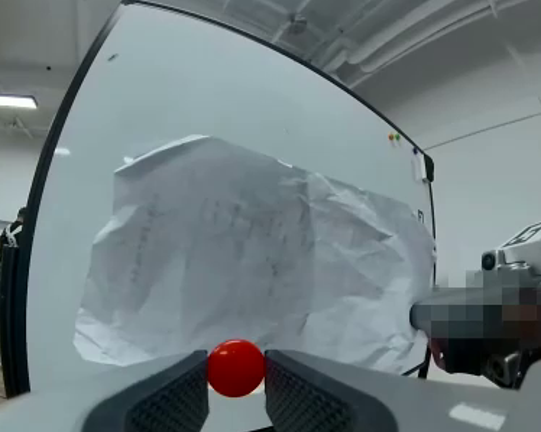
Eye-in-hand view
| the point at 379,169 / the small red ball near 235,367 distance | 71 cm |
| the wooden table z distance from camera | no wooden table in this image |
